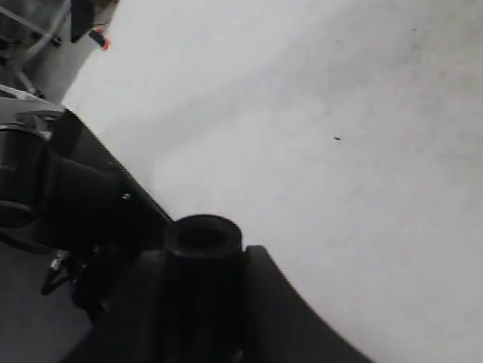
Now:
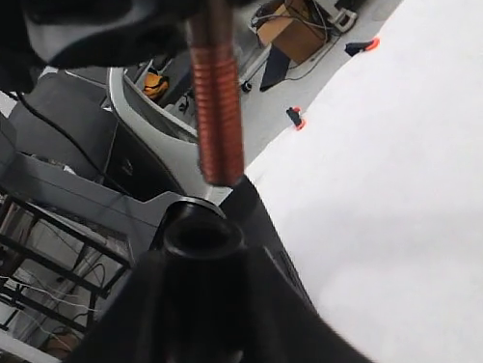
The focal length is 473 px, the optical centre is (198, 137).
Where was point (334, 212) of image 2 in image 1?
[149, 111]
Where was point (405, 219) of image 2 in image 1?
[205, 95]
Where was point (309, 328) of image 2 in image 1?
on the gripper
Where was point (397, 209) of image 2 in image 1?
[198, 89]
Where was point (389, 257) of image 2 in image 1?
[198, 130]
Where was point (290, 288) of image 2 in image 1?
on the gripper
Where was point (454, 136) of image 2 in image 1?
[230, 14]
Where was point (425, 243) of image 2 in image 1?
[223, 109]
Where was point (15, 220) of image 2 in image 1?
out of view
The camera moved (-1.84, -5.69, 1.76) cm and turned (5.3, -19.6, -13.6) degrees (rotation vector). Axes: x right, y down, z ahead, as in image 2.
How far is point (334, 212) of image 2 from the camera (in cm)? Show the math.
Match in image 1: (149, 111)
Lens distortion: small
With the camera's turn undone = (149, 111) rotated by (-5.3, 19.6, 13.6) degrees = (314, 163)
Disparity in y = 163 − 212 = -49 px
Pixels from centre = 163 − 137 = 26 px
Depth = (focal length × move down − pixels from centre × move ahead) ÷ disparity = (473 × (-5.69) − 26 × 1.76) ÷ (-49) = (-2691.37 − 45.76) ÷ (-49) = -2737.13 ÷ (-49) = 55.9 cm
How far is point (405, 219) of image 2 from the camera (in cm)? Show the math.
Match in image 1: (205, 95)
Lens distortion: small
With the camera's turn undone = (205, 95) rotated by (-5.3, 19.6, 13.6) degrees = (378, 161)
Disparity in y = 161 − 219 = -58 px
Pixels from centre = 161 − 137 = 24 px
Depth = (focal length × move down − pixels from centre × move ahead) ÷ disparity = (473 × (-5.69) − 24 × 1.76) ÷ (-58) = (-2691.37 − 42.24) ÷ (-58) = -2733.61 ÷ (-58) = 47.1 cm
